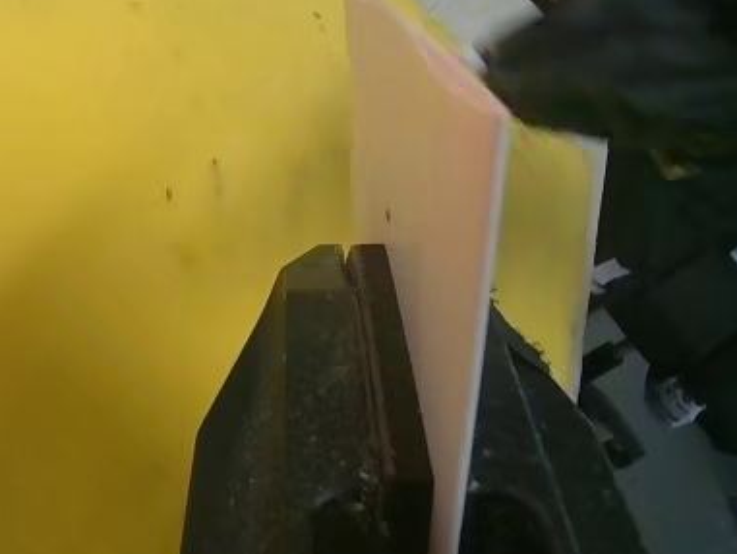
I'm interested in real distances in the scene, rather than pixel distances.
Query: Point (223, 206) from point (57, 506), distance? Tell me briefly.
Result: My estimate is 97 millimeters.
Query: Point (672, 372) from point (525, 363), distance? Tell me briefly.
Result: My estimate is 1126 millimeters.
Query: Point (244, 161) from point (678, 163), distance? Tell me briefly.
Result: My estimate is 119 millimeters.
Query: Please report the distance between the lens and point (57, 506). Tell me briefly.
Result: Roughly 135 millimeters.
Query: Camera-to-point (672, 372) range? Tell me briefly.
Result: It's 1117 millimeters away.
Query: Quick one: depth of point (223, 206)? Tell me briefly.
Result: About 210 millimeters from the camera.
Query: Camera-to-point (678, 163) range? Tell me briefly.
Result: Around 175 millimeters.
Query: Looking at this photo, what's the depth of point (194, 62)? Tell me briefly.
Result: Its depth is about 238 millimeters.
